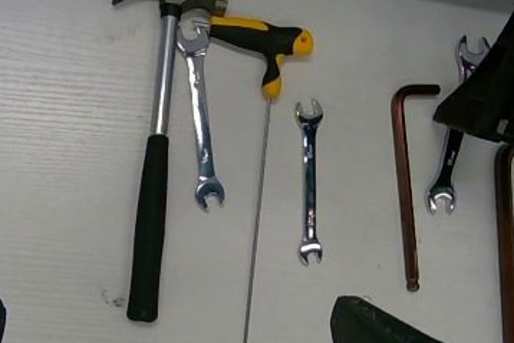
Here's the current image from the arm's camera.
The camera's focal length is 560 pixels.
### Which is the closer one to the gripper tips, the small wrench at (195, 46) or the silver wrench at (441, 190)?
(A) the small wrench
(B) the silver wrench
A

### how much do we shift the wrist sideways to center the fingers on the yellow-black T-handle driver at (243, 32)
(A) left 4 cm
(B) right 4 cm
B

### Would the gripper still be short of the yellow-black T-handle driver at (243, 32) after advancing 70 cm in the direction it points?
(A) Yes
(B) No
B

